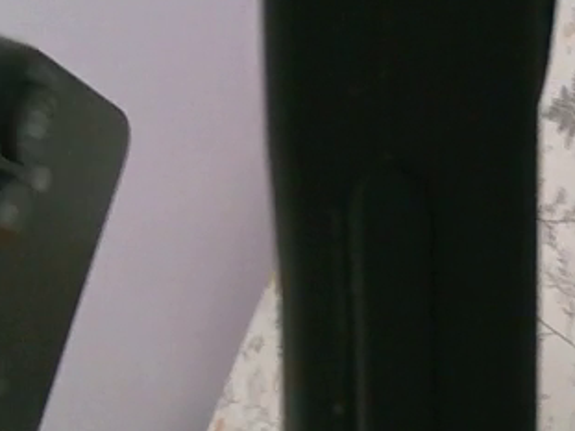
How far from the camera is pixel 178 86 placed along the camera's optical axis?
0.781m

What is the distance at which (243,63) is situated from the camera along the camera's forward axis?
2.579 ft

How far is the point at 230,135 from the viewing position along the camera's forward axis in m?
0.805

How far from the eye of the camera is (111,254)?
81.8cm

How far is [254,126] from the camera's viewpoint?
0.807 metres

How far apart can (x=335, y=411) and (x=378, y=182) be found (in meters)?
0.016

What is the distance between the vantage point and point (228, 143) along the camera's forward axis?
0.807m

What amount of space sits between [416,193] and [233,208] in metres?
0.778

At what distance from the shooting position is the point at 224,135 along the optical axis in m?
0.804

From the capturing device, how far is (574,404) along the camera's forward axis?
1.134ft

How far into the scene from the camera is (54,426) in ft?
2.842

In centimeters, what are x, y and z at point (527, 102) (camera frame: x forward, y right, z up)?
(5.3, 1.6, 0.8)

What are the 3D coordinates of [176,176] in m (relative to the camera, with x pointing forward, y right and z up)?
(0.807, -0.099, 0.034)

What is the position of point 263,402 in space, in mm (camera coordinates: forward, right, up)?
(713, -20, -165)

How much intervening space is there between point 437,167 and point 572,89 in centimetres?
40.8

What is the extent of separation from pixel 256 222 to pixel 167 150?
0.363 ft
